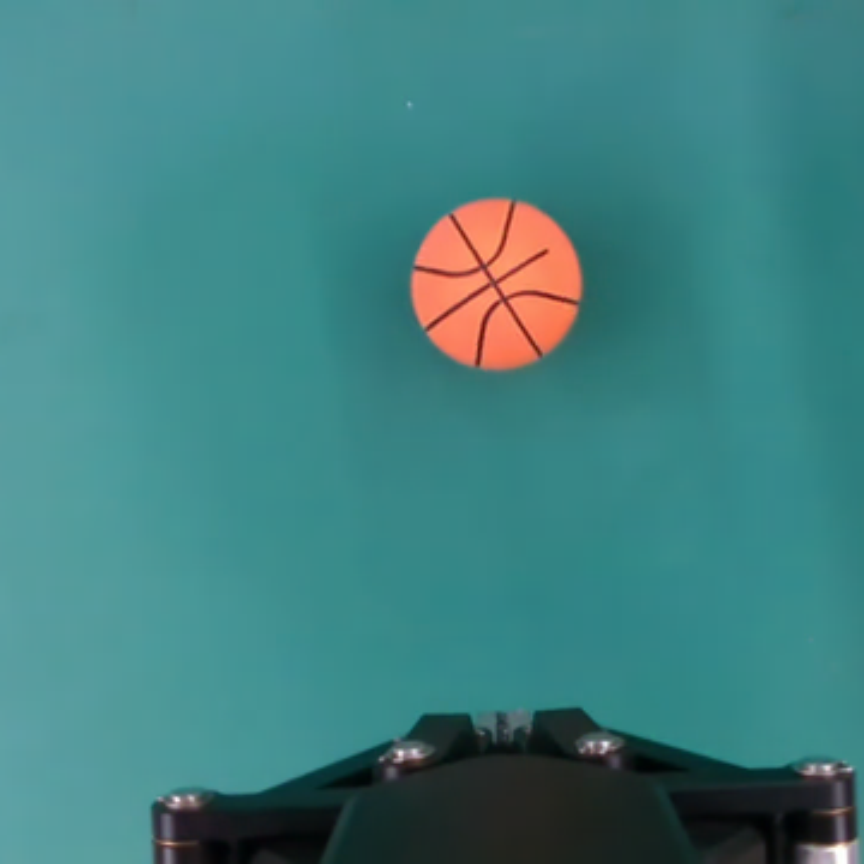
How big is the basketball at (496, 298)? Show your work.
Physical size ≈ 5.8 cm
Endpoints: (496, 200), (496, 368)
Size in pixels = 368 - 200 = 168 px
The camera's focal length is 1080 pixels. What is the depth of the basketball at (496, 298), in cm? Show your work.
Depth = focal length × physical size / size in pixels = 1080 × 5.8 / 168 = 37.3 cm
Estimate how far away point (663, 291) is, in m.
0.42
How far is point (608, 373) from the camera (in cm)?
42.2
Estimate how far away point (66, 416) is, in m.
0.43
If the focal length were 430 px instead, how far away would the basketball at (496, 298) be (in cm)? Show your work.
Depth = focal length × physical size / size in pixels = 430 × 5.8 / 168 = 14.8 cm
